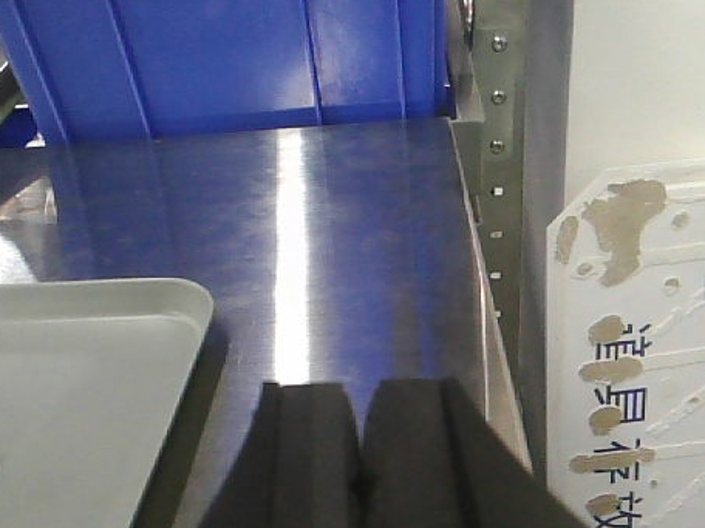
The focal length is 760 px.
By my estimate, point column 275, row 369 is 13.3 inches from the camera.
Looking through the camera, point column 56, row 474 is about 11.7 inches away.
The estimated depth of point column 498, row 277 from the camera is 31.6 inches.
Between point column 302, row 524 and point column 122, row 409, the one closer to the camera is point column 302, row 524.
The Euclidean distance from point column 302, row 524 to point column 122, row 409 measures 10.2 inches.
